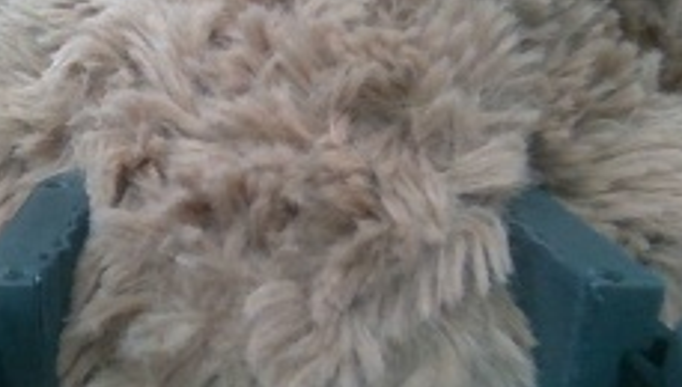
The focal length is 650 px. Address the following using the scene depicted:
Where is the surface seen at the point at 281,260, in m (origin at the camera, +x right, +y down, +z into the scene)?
(-0.007, 0.008, 0.078)

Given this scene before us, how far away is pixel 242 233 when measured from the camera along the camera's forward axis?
0.257ft

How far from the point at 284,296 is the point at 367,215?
14 mm

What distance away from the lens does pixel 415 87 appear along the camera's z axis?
86 mm

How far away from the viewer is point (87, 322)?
7.3cm

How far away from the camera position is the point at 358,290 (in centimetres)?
7.7

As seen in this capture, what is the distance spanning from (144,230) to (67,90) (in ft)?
0.090

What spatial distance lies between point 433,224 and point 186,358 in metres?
0.033

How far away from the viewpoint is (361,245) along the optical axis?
0.255 feet

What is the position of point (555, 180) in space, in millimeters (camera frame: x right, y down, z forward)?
(30, -2, 98)

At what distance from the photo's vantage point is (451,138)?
8.7 cm

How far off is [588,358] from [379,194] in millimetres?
28

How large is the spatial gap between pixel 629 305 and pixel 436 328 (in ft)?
0.065

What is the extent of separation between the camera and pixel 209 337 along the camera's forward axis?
75 mm

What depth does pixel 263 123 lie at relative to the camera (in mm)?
81

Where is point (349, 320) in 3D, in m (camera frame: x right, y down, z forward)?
(0.001, 0.015, 0.077)

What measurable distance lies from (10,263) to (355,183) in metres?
0.041

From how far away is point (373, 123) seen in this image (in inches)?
3.35
